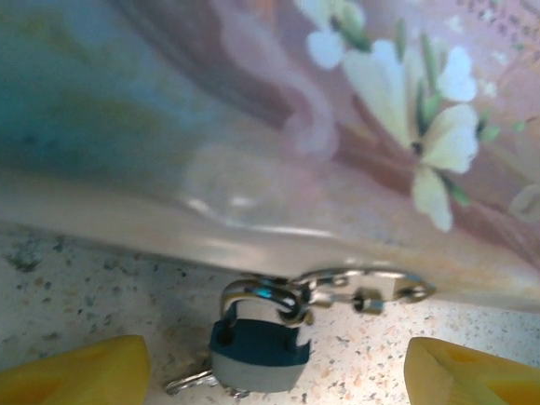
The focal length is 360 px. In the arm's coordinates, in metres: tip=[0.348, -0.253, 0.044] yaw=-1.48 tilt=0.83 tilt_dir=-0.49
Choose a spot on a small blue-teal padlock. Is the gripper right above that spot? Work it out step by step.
Small blue-teal padlock: pixel (257, 349)
Going straight down, the gripper lands at: (275, 356)
Gap right in the image: about -0.007 m
Gap up in the image: about 0.003 m
Image right, in the arm's axes = (cos(yaw), sin(yaw)) = (cos(-1.48), sin(-1.48)) = (0.091, -0.996)
Image up, in the arm's axes = (-sin(yaw), cos(yaw)) = (0.996, 0.091)
Move = gap right * image right + gap up * image up = -0.007 * (0.091, -0.996) + 0.003 * (0.996, 0.091) = (0.002, 0.007) m
New position = tip + move = (0.348, -0.253) + (0.002, 0.007) = (0.350, -0.246) m
Distance to move = sqrt(0.002^2 + 0.007^2) = 0.007 m
Lined up (within 0.02 m)? 0.007 < 0.02, so yes
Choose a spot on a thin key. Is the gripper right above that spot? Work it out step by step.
Thin key: pixel (192, 380)
Going straight down, the gripper lands at: (275, 356)
Gap right in the image: about -0.011 m
Gap up in the image: about -0.011 m
Image right, in the arm's axes = (cos(yaw), sin(yaw)) = (cos(-1.48), sin(-1.48)) = (0.091, -0.996)
Image up, in the arm's axes = (-sin(yaw), cos(yaw)) = (0.996, 0.091)
Move = gap right * image right + gap up * image up = -0.011 * (0.091, -0.996) + (-0.011) * (0.996, 0.091) = (-0.012, 0.010) m
New position = tip + move = (0.348, -0.253) + (-0.012, 0.010) = (0.336, -0.243) m
Distance to move = sqrt((-0.012)^2 + 0.010^2) = 0.016 m
Lined up (within 0.02 m)? 0.016 < 0.02, so yes
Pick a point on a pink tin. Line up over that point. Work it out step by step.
Pink tin: pixel (364, 140)
Going straight down, the gripper lands at: (275, 356)
Gap right in the image: about -0.018 m (as if seen from straight overhead; perspective puts the point's pixel right of the landing spot)
Gap up in the image: about 0.034 m
Image right, in the arm's axes = (cos(yaw), sin(yaw)) = (cos(-1.48), sin(-1.48)) = (0.091, -0.996)
Image up, in the arm's axes = (-sin(yaw), cos(yaw)) = (0.996, 0.091)
Move = gap right * image right + gap up * image up = -0.018 * (0.091, -0.996) + 0.034 * (0.996, 0.091) = (0.032, 0.021) m
New position = tip + move = (0.348, -0.253) + (0.032, 0.021) = (0.380, -0.232) m
Distance to move = sqrt(0.032^2 + 0.021^2) = 0.038 m
Already lined up (within 0.02 m)? 0.038 >= 0.02, so no
